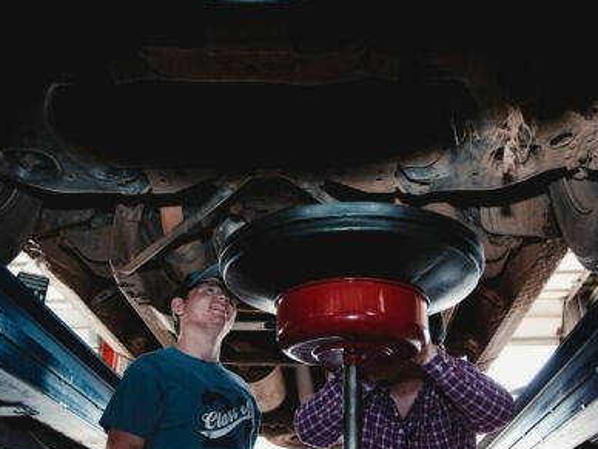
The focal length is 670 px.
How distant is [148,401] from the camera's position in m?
1.14

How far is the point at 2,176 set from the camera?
1503 mm

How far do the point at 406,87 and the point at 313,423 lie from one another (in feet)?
2.59

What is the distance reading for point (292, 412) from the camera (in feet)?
9.20

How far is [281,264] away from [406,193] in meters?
0.88

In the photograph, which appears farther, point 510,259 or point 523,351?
point 523,351

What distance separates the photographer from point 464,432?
3.72ft

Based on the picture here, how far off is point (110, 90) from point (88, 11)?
14.9 inches

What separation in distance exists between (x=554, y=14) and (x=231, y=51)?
0.57 meters

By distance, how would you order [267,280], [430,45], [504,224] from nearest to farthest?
[267,280] < [430,45] < [504,224]

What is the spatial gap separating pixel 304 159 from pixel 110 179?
1.47 feet

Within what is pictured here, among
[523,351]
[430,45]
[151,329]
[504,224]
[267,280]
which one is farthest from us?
[523,351]

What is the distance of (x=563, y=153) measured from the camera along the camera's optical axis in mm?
1370

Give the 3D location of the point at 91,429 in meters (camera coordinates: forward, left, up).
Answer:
(1.60, 0.49, -0.49)

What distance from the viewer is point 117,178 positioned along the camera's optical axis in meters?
1.56

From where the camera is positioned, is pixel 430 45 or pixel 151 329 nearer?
pixel 430 45

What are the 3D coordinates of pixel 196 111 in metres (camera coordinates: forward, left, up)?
(1.66, 0.25, 0.27)

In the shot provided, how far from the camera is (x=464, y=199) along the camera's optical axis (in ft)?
5.32

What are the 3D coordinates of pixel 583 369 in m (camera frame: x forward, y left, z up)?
(1.21, -0.52, -0.26)

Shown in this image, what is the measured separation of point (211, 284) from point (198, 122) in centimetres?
47

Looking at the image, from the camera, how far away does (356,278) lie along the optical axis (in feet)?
2.38

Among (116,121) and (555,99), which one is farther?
(116,121)

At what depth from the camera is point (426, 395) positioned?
112cm
